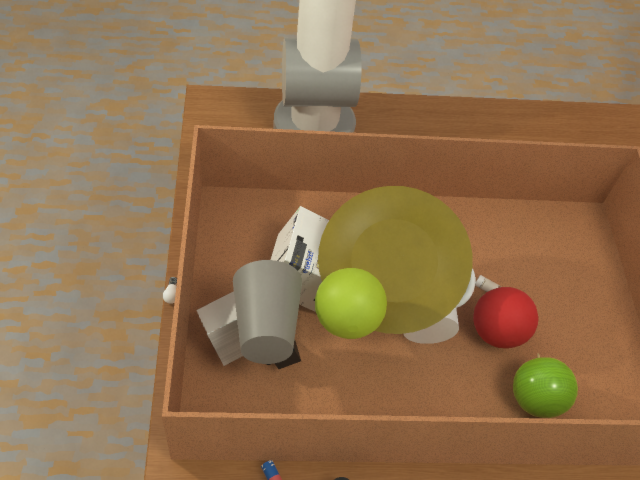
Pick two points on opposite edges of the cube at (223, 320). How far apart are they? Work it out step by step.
True size ≈ 7.2 cm
Opposite edges: (214, 301), (241, 355)
Apparent size = √((241 − 214)² + (355 − 301)²) = 60 px
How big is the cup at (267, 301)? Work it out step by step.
True size ≈ 11.1 cm
Opposite edges: (267, 260), (267, 363)
Apparent size = 363 − 260 = 103 px
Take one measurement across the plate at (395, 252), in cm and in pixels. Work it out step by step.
True size ≈ 18.2 cm
Opposite edges: (343, 205), (454, 307)
Apparent size = √((454 − 343)² + (307 − 205)²) = 151 px
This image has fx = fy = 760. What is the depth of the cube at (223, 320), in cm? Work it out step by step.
Distance = focal length × true size / apparent size = 760 × 7.2 / 60 = 91.2 cm
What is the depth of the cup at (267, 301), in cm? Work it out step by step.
Distance = focal length × true size / apparent size = 760 × 11.1 / 103 = 81.9 cm
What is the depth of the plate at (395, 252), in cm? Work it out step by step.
Distance = focal length × true size / apparent size = 760 × 18.2 / 151 = 91.6 cm
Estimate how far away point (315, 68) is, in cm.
101.1
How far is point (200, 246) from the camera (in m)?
1.011
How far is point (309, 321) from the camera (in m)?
0.957
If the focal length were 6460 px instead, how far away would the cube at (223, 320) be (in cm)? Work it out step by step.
Distance = focal length × true size / apparent size = 6460 × 7.2 / 60 = 775.2 cm
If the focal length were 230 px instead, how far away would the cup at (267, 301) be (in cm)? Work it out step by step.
Distance = focal length × true size / apparent size = 230 × 11.1 / 103 = 24.8 cm
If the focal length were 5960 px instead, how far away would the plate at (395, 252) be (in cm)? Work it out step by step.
Distance = focal length × true size / apparent size = 5960 × 18.2 / 151 = 718.4 cm
